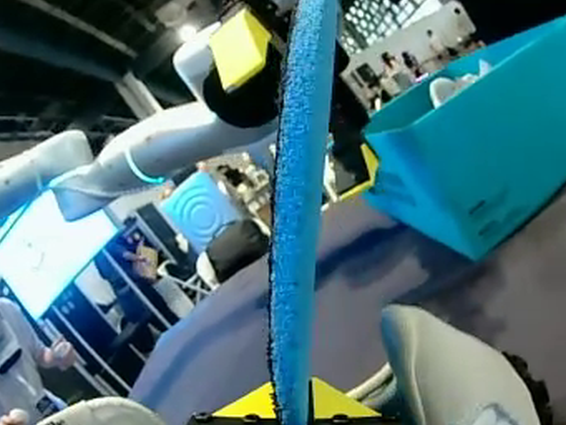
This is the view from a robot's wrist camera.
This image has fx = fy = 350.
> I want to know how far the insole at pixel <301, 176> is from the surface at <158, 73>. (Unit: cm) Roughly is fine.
793 centimetres
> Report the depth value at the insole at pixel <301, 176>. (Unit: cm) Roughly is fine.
7 centimetres
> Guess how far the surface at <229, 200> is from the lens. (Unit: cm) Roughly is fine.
329 centimetres
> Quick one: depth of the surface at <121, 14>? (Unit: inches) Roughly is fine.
201 inches
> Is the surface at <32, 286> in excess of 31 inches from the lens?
yep
